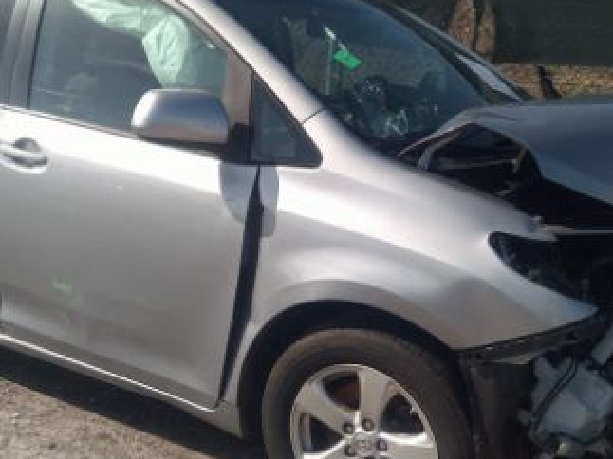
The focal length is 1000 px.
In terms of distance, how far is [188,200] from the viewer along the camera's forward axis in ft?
11.0

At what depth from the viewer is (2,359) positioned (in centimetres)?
466

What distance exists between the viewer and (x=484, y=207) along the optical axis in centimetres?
299

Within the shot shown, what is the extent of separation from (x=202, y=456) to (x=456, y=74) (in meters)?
1.87

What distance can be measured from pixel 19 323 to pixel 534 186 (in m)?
2.04

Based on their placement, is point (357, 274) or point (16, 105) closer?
point (357, 274)

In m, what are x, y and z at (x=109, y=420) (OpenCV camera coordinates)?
(-0.82, 0.79, 4.11)

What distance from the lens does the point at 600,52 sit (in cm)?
668

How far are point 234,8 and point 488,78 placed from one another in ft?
4.42

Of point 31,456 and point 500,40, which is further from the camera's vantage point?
point 500,40

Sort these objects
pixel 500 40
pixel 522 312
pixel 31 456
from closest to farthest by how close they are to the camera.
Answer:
pixel 522 312 < pixel 31 456 < pixel 500 40

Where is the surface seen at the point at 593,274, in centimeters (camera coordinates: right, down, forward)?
(91, 14, 322)

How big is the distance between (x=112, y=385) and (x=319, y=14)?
172 centimetres

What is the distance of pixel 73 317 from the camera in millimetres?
3740

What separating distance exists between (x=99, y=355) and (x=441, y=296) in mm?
1442

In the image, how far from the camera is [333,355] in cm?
311

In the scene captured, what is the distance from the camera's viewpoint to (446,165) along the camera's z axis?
3.23 m

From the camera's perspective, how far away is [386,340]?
3.01m

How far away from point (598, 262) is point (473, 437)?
74 cm

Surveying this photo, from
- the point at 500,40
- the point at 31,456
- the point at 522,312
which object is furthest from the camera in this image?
the point at 500,40

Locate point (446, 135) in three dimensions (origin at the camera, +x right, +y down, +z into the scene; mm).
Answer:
(436, -292, 3136)

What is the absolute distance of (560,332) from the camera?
9.46 ft
